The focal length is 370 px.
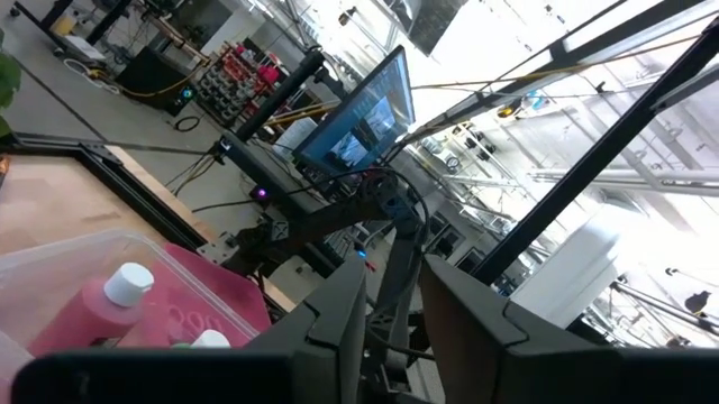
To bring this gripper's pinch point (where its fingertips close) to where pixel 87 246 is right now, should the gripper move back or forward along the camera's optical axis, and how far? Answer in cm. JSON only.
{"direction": "forward", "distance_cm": 18.5}

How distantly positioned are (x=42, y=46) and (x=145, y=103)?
1.110 metres

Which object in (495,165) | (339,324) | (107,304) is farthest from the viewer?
(495,165)

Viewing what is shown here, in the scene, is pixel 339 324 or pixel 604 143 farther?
pixel 604 143

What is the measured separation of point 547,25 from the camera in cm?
296.7

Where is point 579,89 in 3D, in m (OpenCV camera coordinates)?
(1.971, -1.063, 3.285)

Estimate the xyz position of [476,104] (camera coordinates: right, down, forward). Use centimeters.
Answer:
(115.5, -102.2, 367.4)

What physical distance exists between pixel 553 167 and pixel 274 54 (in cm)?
396.7

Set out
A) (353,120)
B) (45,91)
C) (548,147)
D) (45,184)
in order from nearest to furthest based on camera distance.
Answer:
(45,184)
(353,120)
(45,91)
(548,147)

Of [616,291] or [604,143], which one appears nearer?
[604,143]

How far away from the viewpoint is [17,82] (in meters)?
0.344

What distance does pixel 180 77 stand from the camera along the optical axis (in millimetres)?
4818

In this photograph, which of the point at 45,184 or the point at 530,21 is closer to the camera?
the point at 45,184

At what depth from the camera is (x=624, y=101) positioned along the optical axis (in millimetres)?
2958

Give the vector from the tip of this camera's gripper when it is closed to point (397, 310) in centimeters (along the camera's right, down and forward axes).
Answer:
(3.6, 12.3, 38.4)

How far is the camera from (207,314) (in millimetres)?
369

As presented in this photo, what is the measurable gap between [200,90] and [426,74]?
3186mm

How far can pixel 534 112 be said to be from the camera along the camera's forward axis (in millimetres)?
3984

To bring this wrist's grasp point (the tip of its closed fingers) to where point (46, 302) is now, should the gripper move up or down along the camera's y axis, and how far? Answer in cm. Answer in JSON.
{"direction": "down", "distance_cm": 5.7}

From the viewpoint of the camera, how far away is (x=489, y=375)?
0.064m

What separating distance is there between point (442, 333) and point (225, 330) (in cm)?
33.9

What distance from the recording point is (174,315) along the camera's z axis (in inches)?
14.51

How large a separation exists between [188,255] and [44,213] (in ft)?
0.651

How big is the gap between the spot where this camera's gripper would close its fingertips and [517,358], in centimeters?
5.6

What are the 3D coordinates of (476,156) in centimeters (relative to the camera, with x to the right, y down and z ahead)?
(152.6, -65.8, 486.4)

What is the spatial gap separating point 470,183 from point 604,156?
4.374 metres

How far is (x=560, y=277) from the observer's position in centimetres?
412.6
